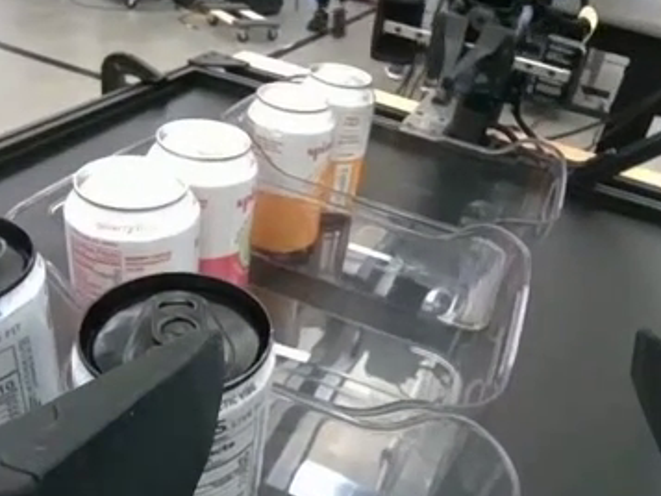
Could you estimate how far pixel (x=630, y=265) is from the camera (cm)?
56.3 centimeters
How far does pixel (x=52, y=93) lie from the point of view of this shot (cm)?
287.8 centimeters
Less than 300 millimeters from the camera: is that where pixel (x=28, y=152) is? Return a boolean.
false
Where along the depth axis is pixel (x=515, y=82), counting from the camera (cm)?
55.5 centimeters
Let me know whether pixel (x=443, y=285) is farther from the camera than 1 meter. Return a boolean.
false
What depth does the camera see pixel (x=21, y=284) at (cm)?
18.4 centimeters
